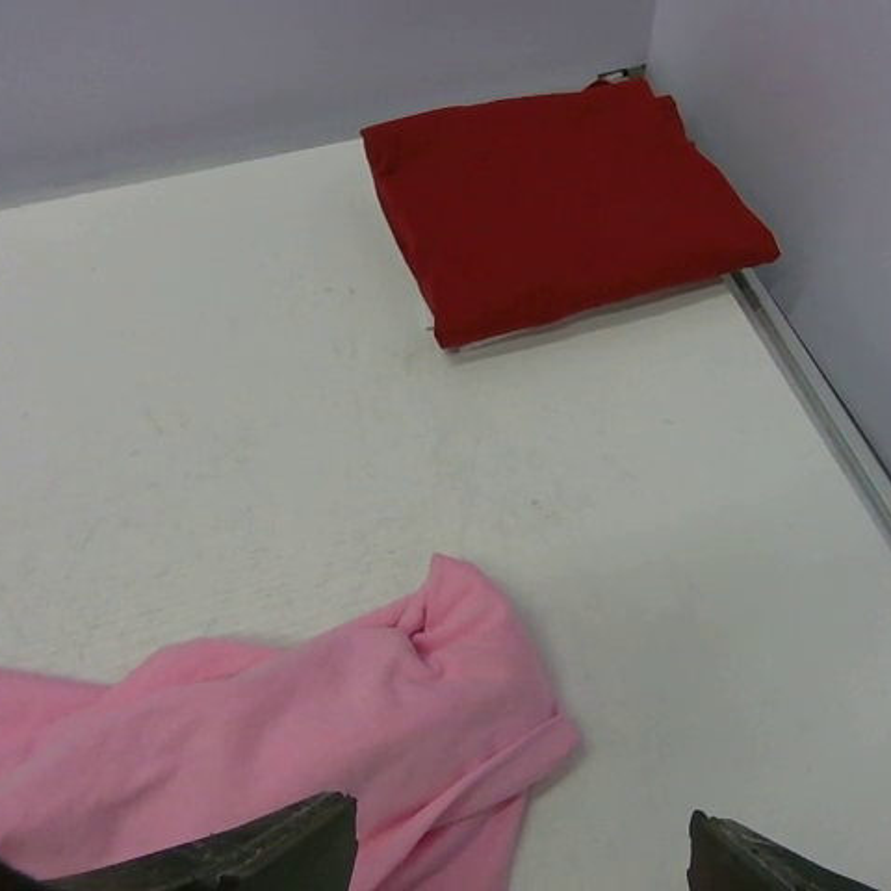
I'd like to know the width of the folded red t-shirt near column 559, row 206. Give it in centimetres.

I'd put it at 21.2 cm.

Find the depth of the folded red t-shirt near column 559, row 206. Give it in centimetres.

The depth is 45.7 cm.

